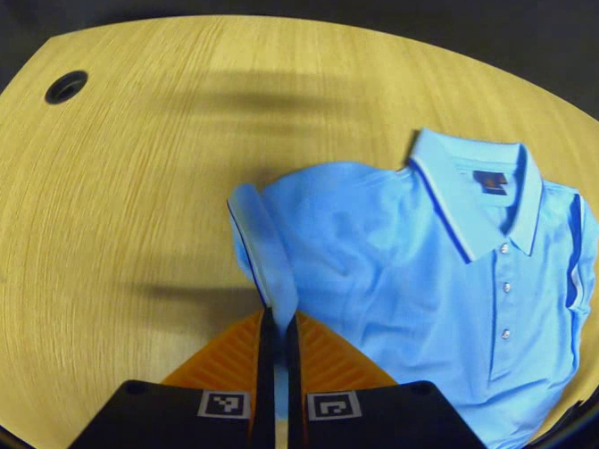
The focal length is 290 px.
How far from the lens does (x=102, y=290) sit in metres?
0.164

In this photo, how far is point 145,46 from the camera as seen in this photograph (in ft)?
0.751

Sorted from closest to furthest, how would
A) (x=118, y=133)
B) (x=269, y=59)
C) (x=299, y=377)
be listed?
(x=299, y=377), (x=118, y=133), (x=269, y=59)

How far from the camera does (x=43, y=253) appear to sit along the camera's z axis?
0.160 m

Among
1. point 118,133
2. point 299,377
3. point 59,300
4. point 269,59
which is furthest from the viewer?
point 269,59

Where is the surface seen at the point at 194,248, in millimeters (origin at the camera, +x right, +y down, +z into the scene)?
(-70, 20, 182)

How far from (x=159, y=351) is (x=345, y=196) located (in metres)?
0.177

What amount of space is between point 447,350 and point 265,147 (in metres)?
0.225

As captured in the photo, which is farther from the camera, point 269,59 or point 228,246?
point 269,59

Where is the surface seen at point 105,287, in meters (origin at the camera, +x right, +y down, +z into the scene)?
(-0.135, 0.056, 0.164)

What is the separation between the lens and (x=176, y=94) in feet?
0.704

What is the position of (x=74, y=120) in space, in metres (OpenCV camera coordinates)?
(-0.216, -0.106, 0.194)

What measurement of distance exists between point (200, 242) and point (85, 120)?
182 millimetres

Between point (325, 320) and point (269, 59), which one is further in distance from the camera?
point (269, 59)

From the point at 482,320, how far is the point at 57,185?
0.373 metres

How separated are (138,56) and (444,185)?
338mm

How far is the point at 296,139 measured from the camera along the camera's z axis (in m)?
0.214

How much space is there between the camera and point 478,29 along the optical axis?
0.227 m

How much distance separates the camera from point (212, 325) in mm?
169

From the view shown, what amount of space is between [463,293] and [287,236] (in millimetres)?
143

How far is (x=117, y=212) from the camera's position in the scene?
0.590 feet

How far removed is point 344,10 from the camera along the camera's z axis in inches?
9.56

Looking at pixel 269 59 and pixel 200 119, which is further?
pixel 269 59
